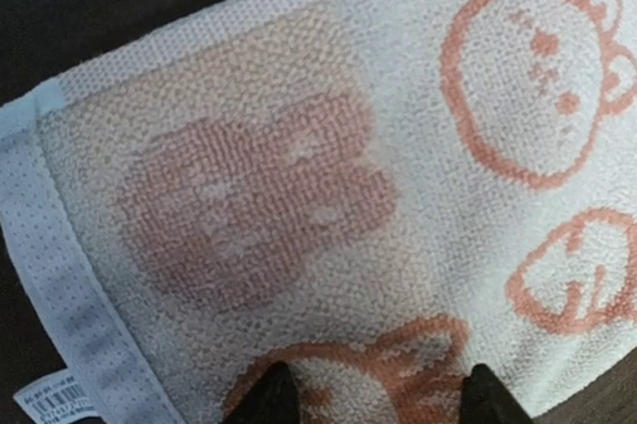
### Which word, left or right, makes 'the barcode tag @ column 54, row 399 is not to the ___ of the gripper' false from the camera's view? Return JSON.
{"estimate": "left"}

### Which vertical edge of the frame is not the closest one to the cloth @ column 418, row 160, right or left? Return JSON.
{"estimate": "left"}

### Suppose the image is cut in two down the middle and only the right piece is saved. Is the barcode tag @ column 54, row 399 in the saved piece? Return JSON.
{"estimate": "no"}

